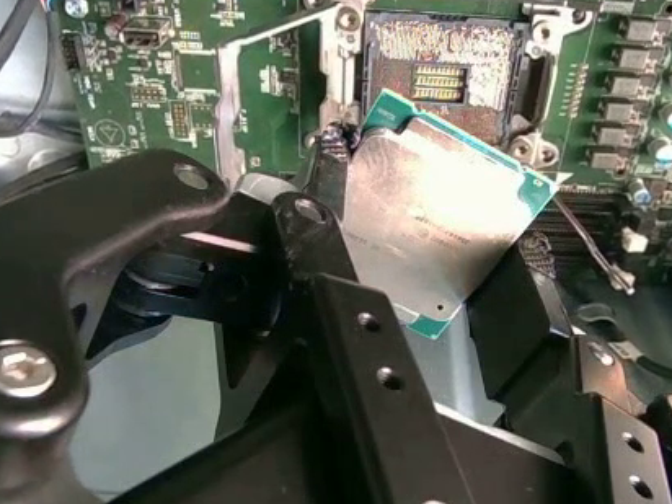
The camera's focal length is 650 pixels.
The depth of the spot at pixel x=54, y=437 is 0.065 m.
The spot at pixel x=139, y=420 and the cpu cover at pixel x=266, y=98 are 0.128 m apart.
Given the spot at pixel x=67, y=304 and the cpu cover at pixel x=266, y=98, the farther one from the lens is the cpu cover at pixel x=266, y=98.
